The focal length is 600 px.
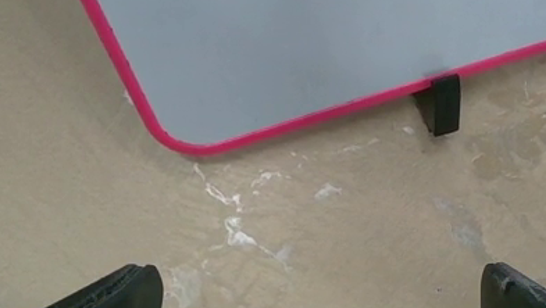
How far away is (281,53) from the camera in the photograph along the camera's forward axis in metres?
0.253

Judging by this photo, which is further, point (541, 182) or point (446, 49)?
point (541, 182)

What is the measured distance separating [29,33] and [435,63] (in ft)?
0.650

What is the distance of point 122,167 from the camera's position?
0.302m

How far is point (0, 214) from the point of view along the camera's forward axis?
0.302 meters

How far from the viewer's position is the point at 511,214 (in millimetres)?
290

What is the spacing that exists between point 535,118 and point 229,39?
0.533 ft

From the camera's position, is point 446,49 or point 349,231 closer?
point 446,49

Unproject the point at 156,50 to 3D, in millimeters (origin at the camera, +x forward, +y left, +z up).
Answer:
(246, 45, 41)

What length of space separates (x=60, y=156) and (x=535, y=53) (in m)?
0.234

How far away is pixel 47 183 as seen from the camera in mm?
303

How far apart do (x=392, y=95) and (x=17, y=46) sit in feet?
0.607

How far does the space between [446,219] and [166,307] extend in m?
0.144

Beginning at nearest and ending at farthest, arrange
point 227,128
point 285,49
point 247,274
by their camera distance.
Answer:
point 285,49 → point 227,128 → point 247,274

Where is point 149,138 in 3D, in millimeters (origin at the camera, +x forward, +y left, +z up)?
(303, 59, 8)

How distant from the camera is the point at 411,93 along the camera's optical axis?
27.5cm

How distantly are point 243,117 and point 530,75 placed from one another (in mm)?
151

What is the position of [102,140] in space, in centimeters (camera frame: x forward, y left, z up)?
(30.4, 8.2, 0.6)

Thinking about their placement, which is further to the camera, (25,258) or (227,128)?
(25,258)

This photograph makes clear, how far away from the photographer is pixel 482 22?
10.11 inches

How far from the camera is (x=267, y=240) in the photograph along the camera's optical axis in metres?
0.294

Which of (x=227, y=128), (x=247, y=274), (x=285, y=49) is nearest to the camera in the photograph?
(x=285, y=49)

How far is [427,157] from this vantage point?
296mm
